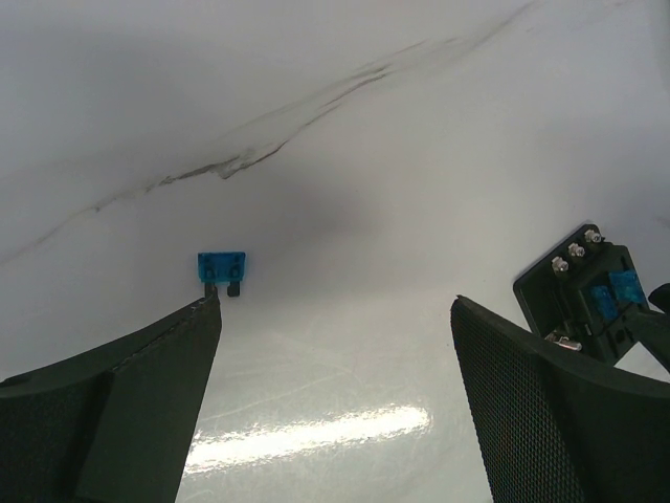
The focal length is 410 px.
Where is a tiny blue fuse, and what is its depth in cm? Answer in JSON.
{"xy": [217, 267], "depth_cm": 16.8}
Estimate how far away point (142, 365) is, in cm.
9.5
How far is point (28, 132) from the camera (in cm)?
14.5
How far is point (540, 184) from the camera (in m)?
0.23
